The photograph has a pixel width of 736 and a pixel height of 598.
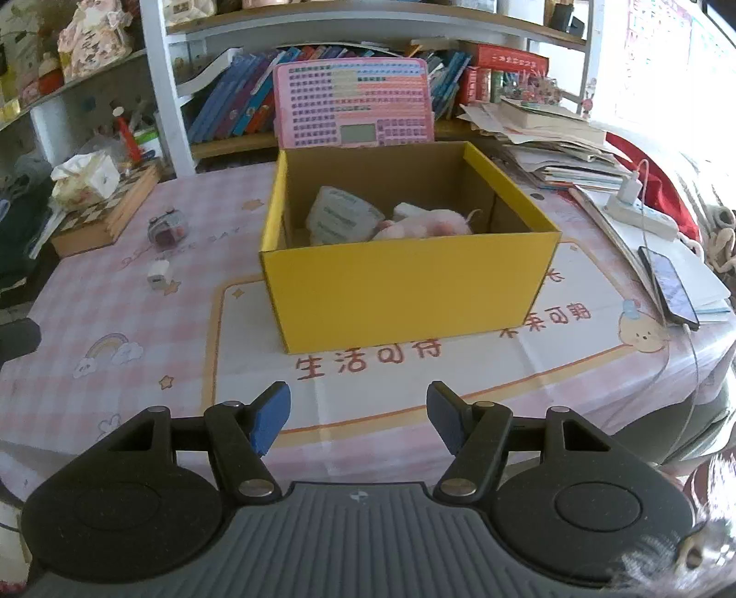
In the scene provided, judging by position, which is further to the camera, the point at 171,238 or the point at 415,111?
the point at 415,111

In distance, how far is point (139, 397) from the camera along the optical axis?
0.279 m

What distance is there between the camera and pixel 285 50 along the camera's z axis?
574mm

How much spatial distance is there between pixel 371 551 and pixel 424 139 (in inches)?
28.96

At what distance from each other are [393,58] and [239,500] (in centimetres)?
76.7

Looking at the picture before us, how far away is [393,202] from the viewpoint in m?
0.447

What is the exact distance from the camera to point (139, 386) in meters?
0.287

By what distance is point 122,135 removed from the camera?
1.873 feet

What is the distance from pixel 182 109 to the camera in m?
0.584

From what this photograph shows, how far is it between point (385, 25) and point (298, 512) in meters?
0.950

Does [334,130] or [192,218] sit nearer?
[192,218]

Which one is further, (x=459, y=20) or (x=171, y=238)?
(x=459, y=20)

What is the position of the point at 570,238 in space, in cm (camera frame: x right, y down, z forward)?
(33.1, -10.5, 44.9)

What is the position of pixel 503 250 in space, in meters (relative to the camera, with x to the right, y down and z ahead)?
(0.117, -0.044, 0.252)

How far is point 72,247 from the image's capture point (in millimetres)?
453

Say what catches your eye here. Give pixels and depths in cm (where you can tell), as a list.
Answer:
- phone [669, 285]
- pink plush pig [428, 227]: 33.4 cm
- white charger cube [160, 275]: 37.1 cm
- power strip [640, 216]: 45.4 cm
- yellow cardboard box [410, 285]: 26.7 cm

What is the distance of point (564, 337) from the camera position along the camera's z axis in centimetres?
32.0

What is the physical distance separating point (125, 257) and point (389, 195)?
1.342 feet
